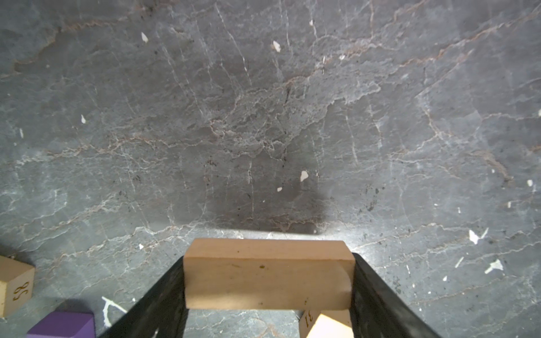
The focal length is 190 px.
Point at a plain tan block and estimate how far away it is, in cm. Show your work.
Location: (239, 273)
Endpoints: (184, 273), (352, 276)
Size in the image = √((352 − 184)² + (276 − 273)²) = 168 px
True size ≈ 7.5 cm
Distance = focal length × true size ÷ size in the image = 190 × 7.5 ÷ 168 = 8.5 cm
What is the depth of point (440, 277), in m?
0.121
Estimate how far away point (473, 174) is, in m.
0.111
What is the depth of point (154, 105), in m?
0.109
